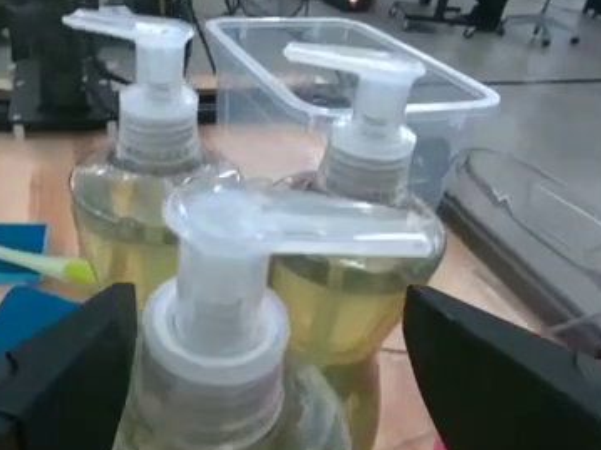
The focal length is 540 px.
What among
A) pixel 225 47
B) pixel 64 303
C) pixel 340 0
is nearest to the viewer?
pixel 64 303

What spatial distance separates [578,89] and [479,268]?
3.860 metres

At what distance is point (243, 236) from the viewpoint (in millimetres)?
88

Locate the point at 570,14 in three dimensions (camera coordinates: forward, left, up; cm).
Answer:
(520.0, -238.6, 190.1)

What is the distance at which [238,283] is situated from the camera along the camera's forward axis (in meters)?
0.090

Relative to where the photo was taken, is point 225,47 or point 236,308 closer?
point 236,308

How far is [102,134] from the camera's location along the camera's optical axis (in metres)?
0.568

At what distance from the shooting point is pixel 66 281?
38.3 centimetres

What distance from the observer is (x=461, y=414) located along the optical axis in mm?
91

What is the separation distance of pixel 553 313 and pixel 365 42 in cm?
31.4

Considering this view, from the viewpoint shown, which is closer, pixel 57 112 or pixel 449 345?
pixel 449 345

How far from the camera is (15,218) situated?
1.399ft

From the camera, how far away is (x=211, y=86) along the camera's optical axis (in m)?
0.662

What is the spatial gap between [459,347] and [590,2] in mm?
5950

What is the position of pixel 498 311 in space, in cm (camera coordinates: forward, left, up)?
(46.0, -15.4, -6.9)

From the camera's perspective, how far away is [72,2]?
0.419 meters

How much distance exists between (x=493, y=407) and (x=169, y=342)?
0.052 m

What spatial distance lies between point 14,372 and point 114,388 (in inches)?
0.99

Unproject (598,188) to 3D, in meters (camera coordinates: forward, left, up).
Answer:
(2.702, -1.348, 0.173)

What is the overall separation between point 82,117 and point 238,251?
54.2 cm

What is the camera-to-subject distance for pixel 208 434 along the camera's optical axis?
0.099 m

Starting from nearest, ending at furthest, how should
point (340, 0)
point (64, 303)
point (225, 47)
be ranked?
point (64, 303) < point (225, 47) < point (340, 0)
